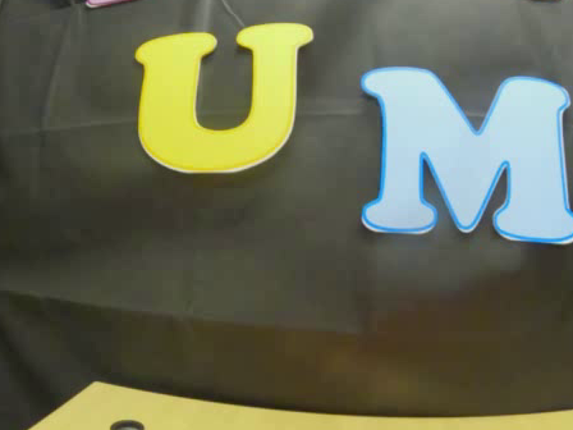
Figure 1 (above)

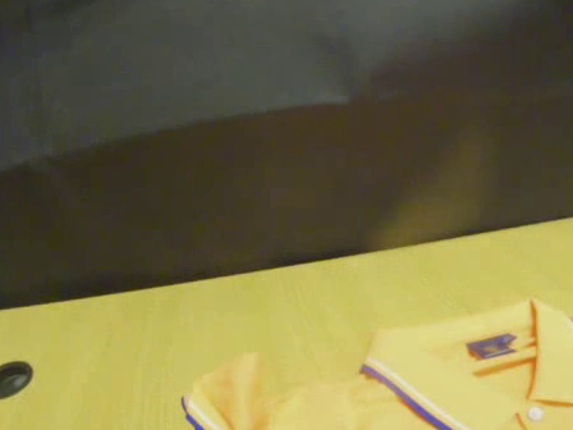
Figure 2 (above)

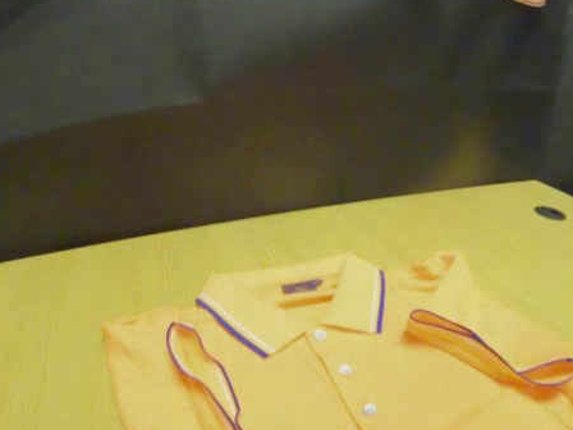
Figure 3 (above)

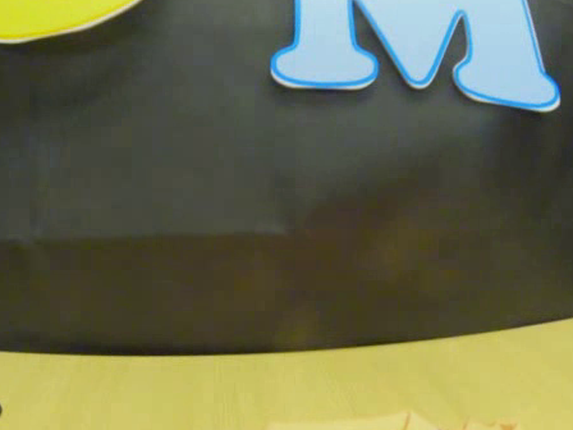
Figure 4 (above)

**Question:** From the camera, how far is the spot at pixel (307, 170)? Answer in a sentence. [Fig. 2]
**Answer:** The distance between the lens and the spot at pixel (307, 170) is 0.411 m.

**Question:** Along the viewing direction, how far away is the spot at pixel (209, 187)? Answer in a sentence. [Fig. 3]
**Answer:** The picture puts the spot at pixel (209, 187) at a depth of 0.535 m.

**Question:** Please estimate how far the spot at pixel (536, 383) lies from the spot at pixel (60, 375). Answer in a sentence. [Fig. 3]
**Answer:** Measured in 3D, the distance from the spot at pixel (536, 383) to the spot at pixel (60, 375) is 0.375 m.

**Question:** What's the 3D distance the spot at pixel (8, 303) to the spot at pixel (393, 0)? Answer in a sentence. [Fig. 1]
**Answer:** From the spot at pixel (8, 303) to the spot at pixel (393, 0) it is 1.147 m.

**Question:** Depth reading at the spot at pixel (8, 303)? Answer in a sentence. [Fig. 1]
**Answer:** The depth at the spot at pixel (8, 303) is 0.775 m.

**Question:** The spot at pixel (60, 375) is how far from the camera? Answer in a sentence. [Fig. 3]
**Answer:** The distance between the lens and the spot at pixel (60, 375) is 0.270 m.

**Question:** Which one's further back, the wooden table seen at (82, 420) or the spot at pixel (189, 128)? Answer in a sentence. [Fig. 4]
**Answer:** From the camera's viewpoint, the farther of the wooden table seen at (82, 420) and the spot at pixel (189, 128) is the spot at pixel (189, 128).

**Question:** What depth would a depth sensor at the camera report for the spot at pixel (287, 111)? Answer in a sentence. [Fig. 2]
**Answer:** The distance from the camera to the spot at pixel (287, 111) is 0.390 m.

